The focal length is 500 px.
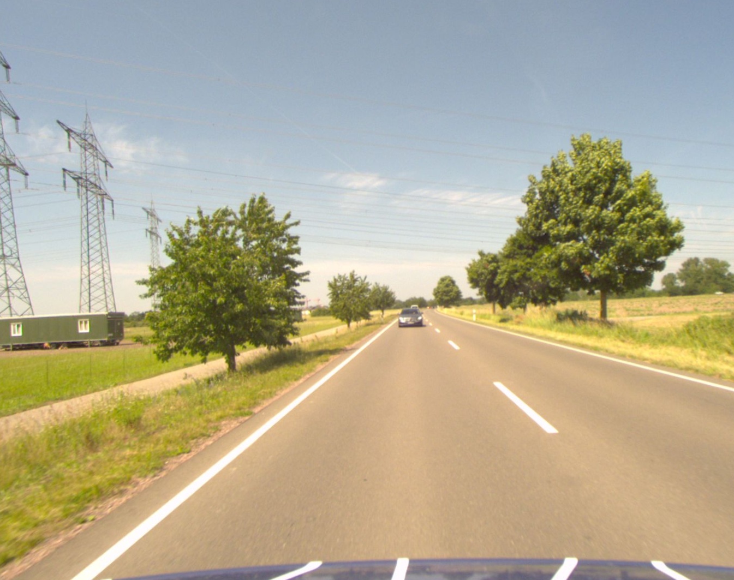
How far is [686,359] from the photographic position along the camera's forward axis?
1248 cm

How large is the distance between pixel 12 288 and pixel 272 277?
62883mm

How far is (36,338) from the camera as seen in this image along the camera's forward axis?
52.3 metres

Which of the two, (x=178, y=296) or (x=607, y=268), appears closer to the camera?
(x=178, y=296)

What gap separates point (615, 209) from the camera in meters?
22.8

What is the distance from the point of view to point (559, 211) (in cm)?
2413

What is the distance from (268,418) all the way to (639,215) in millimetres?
19295

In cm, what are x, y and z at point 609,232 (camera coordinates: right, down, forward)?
(1144, -271, 2267)

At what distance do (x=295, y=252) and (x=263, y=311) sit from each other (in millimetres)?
2474

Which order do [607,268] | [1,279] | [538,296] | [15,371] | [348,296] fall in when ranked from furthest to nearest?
1. [1,279]
2. [348,296]
3. [538,296]
4. [15,371]
5. [607,268]

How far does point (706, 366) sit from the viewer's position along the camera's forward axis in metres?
11.1

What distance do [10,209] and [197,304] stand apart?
63671 millimetres

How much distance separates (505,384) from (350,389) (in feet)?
10.5

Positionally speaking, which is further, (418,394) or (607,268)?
(607,268)

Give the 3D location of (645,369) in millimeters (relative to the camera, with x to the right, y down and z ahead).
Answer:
(6619, 1874, 11228)

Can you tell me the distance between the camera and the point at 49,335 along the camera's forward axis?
171 ft

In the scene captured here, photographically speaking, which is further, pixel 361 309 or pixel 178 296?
pixel 361 309

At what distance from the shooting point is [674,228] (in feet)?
73.4

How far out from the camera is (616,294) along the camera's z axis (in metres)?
22.1

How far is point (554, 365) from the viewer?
41.5 ft

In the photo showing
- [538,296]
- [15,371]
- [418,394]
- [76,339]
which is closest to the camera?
[418,394]

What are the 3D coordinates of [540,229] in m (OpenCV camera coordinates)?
(8.86, -3.04, 24.64)

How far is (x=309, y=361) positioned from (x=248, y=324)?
237cm
